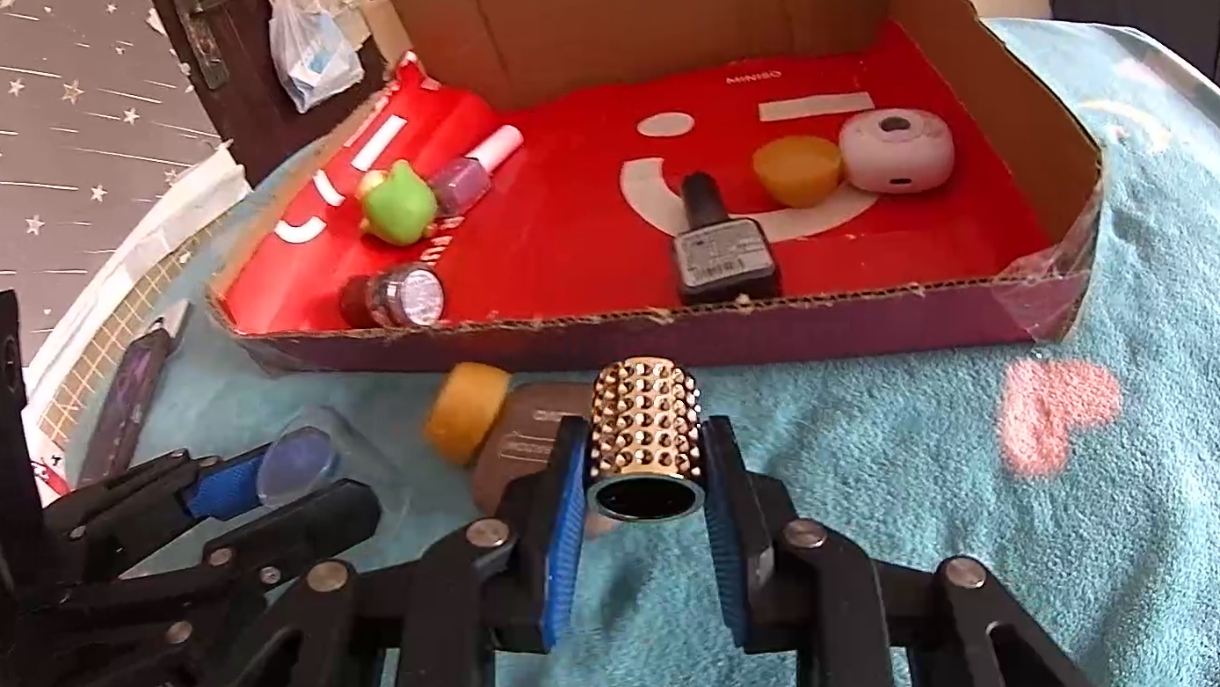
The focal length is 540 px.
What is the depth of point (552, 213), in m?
0.263
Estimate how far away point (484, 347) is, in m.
0.169
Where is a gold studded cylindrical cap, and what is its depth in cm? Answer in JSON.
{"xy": [646, 434], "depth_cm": 10.7}
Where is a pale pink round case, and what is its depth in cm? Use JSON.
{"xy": [898, 149], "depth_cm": 19.3}
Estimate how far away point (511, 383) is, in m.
0.192
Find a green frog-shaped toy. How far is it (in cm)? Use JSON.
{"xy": [395, 209], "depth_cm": 26.7}
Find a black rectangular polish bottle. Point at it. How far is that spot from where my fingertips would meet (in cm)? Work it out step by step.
Where the fingertips would meet: at (647, 444), depth ≈ 12.9 cm
Black rectangular polish bottle: at (721, 249), depth ≈ 18.1 cm
Ahead = object depth - fingertip depth = 18.1 - 12.9 = 5.2 cm
Right of the fingertips ≈ 2.5 cm
Down from the fingertips ≈ -5.2 cm
Total distance = sqrt(ahead^2 + right^2 + down^2) = sqrt(5.2^2 + 2.5^2 + (-5.2)^2) = 7.8 cm
